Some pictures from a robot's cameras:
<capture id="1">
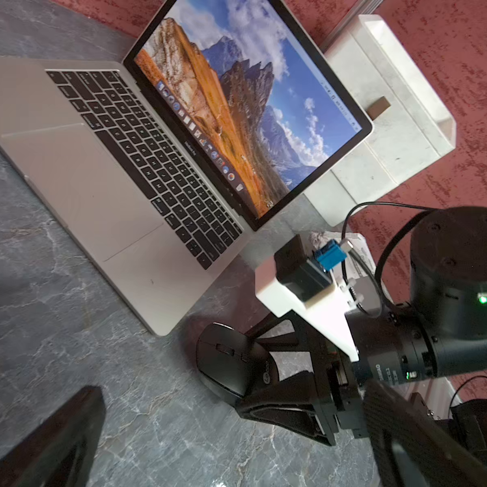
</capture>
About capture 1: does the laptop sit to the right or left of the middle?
left

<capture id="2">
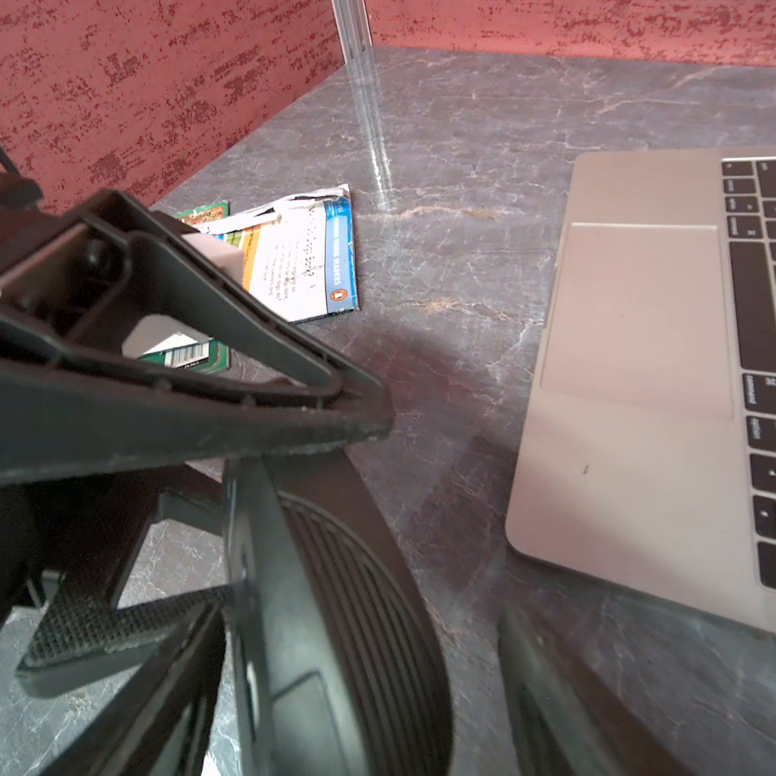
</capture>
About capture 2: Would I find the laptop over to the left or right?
right

